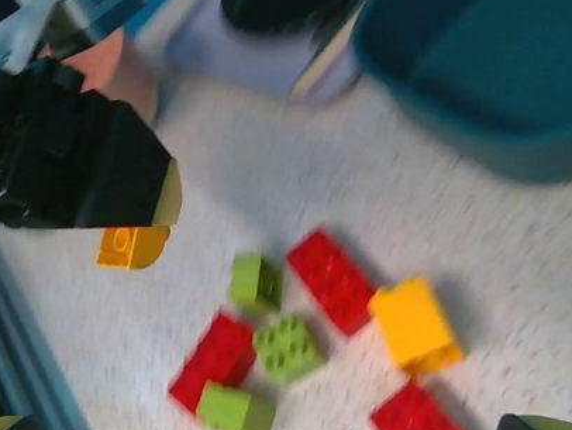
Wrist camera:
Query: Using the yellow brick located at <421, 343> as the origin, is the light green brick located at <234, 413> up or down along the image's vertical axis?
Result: down
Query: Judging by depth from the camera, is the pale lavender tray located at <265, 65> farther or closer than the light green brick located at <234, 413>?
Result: farther
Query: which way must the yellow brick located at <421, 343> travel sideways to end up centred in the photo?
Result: left
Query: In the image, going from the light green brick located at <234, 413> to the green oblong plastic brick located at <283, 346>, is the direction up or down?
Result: up
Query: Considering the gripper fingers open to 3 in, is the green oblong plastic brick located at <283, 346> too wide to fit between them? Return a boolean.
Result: False
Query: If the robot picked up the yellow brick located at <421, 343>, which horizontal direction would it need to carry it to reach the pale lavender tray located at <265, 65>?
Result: left
